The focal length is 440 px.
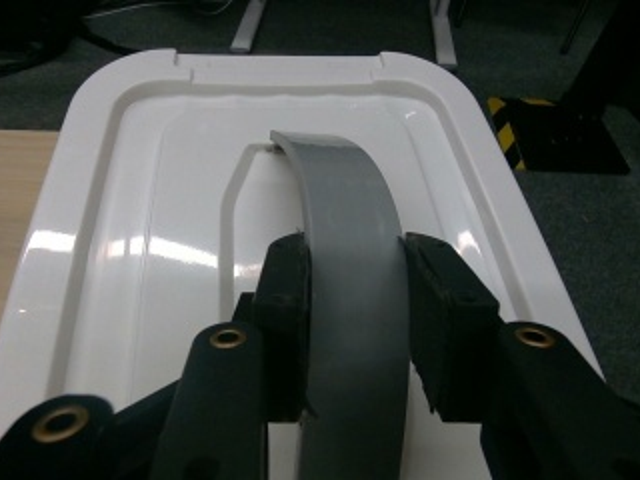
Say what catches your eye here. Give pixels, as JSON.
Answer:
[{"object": "grey arched handle", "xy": [347, 231]}, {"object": "lid", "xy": [145, 231]}]

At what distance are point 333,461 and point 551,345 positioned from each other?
49 mm

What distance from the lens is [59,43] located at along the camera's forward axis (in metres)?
1.504

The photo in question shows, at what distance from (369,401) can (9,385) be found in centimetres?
9.9

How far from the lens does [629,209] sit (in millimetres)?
1186

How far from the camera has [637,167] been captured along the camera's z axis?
128.9 centimetres

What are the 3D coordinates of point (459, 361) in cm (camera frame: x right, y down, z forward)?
(2.5, 2.2, 7.8)

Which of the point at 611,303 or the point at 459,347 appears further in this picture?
the point at 611,303

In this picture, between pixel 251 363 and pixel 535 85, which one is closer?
pixel 251 363

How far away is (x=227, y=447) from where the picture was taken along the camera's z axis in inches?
2.01

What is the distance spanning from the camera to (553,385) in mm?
61

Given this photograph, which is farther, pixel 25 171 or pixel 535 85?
pixel 535 85

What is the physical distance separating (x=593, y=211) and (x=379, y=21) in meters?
1.099

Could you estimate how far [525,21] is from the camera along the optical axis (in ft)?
5.898

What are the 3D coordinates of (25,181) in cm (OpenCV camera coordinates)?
(-22.5, -4.5, 32.8)

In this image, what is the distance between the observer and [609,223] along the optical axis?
3.773ft

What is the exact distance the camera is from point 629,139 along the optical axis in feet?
4.470
